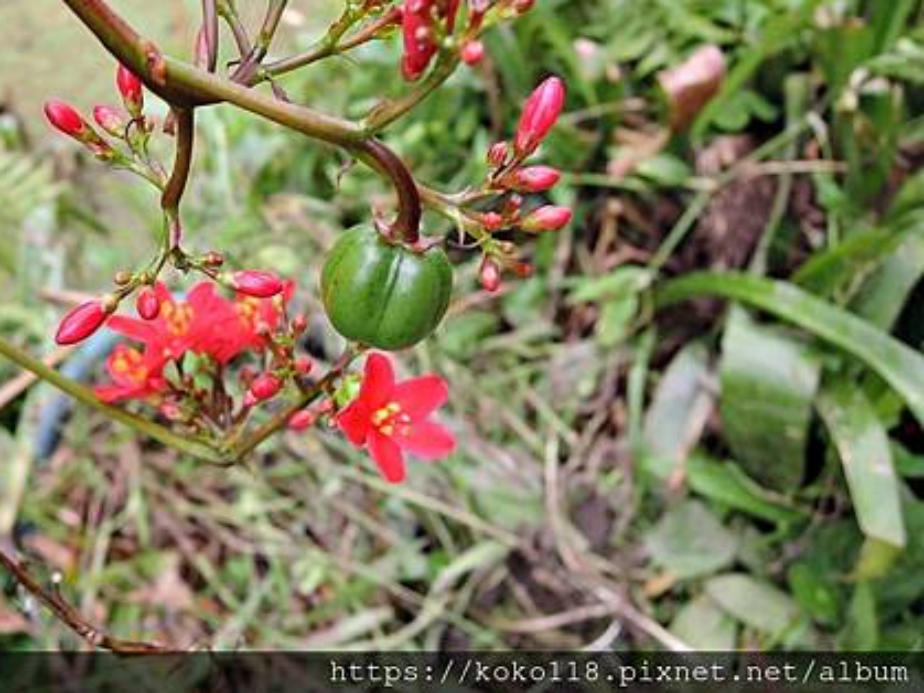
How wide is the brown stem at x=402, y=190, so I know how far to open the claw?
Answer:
Width-wise, the brown stem at x=402, y=190 comes in at 0.4 centimeters.
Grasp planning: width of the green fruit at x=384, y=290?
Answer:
Side to side, the width of the green fruit at x=384, y=290 is about 2.4 centimeters.
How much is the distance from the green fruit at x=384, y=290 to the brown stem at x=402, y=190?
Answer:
From the green fruit at x=384, y=290 to the brown stem at x=402, y=190 it is 2.4 centimeters.
